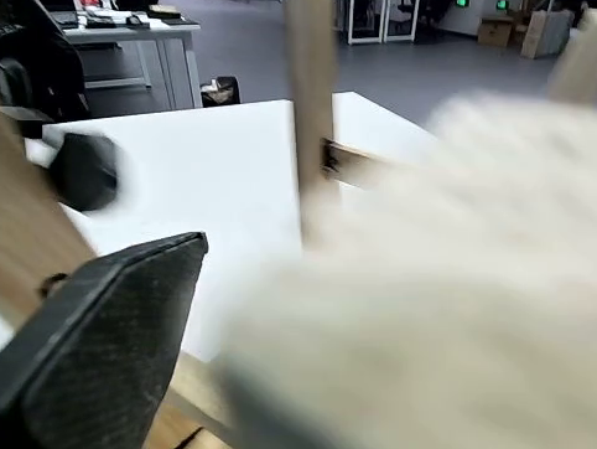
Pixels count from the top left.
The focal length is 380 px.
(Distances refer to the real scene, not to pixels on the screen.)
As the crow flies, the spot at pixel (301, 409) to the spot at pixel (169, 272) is 0.049 m.
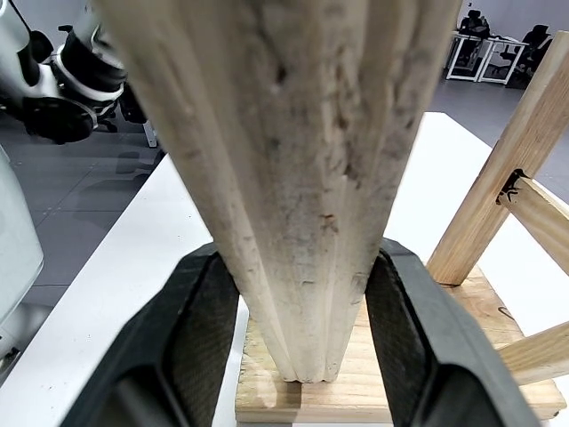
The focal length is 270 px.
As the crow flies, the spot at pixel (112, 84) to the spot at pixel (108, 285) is 0.213 m.
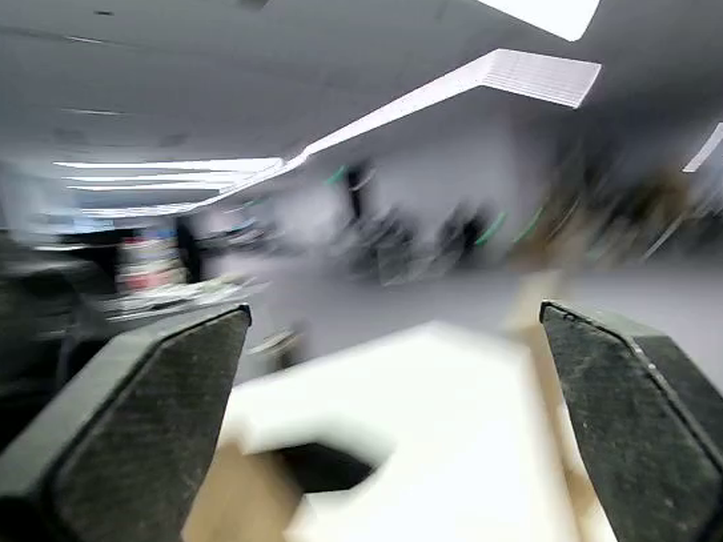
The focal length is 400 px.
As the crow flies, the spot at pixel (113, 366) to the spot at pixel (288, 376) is 0.767 m.
